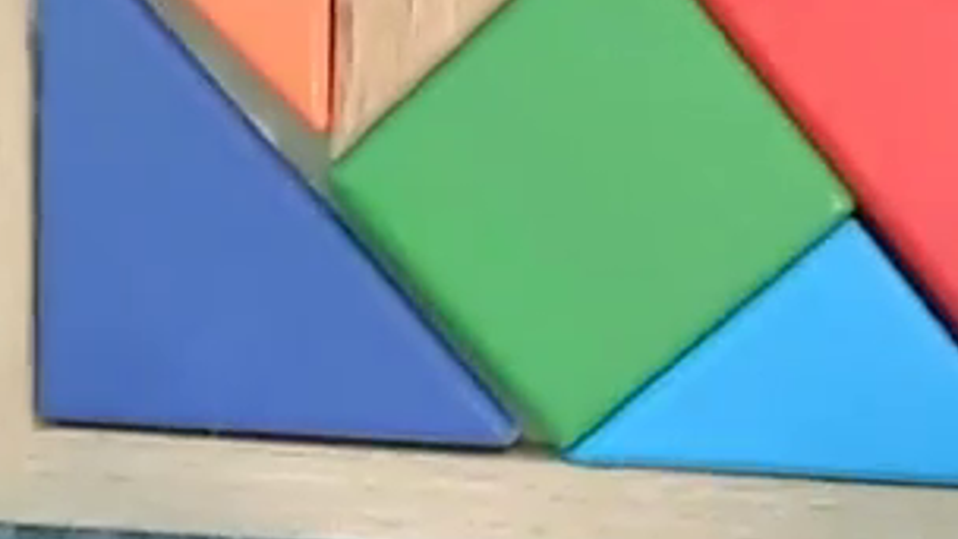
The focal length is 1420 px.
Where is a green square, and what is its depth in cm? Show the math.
Pixel: (584, 171)
Edges: (432, 308), (738, 55)
Size in the image = √((738 - 432)² + (308 - 55)²) = 397 px
Physical size ≈ 3.5 cm
Distance = focal length · physical size / size in the image = 1420 · 3.5 / 397 = 12.5 cm
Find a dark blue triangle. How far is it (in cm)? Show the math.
Pixel: (190, 278)
Edges: (35, 369), (288, 161)
Size in the image = √((288 - 35)² + (369 - 161)²) = 328 px
Physical size ≈ 3.2 cm
Distance = focal length · physical size / size in the image = 1420 · 3.2 / 328 = 13.9 cm
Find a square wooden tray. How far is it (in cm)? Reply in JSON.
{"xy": [527, 505], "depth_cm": 14.1}
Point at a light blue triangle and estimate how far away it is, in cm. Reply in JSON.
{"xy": [824, 382], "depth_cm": 13.5}
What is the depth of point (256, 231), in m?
0.135
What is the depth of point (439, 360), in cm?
13.7
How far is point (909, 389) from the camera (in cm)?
13.4
